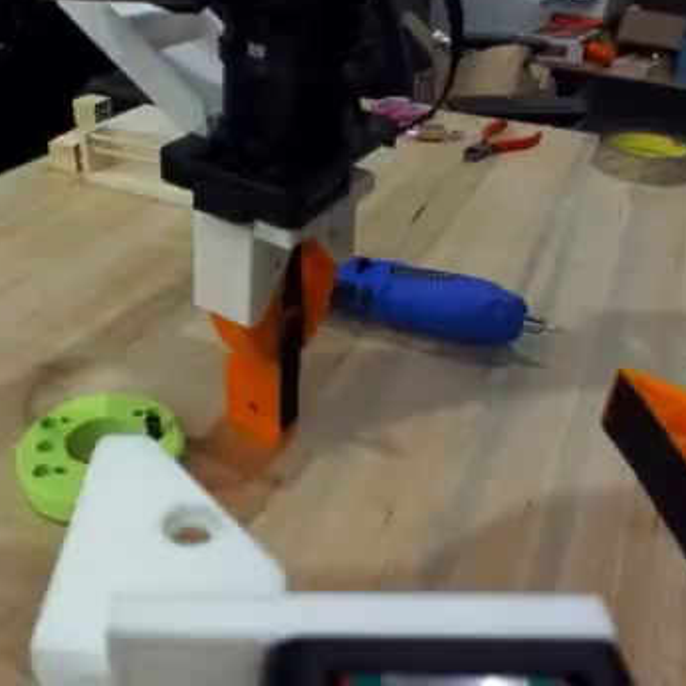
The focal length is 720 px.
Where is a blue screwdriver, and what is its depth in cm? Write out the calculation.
Pixel: (441, 306)
Endpoints: (435, 338), (448, 274)
Apparent size = sqrt((448 - 435)**2 + (338 - 274)**2) = 65 px
Physical size ~ 4.5 cm
Depth = focal length * physical size / apparent size = 720 * 4.5 / 65 = 49.8 cm
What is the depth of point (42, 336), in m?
0.511
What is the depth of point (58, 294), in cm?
55.9
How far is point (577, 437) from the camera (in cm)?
42.9
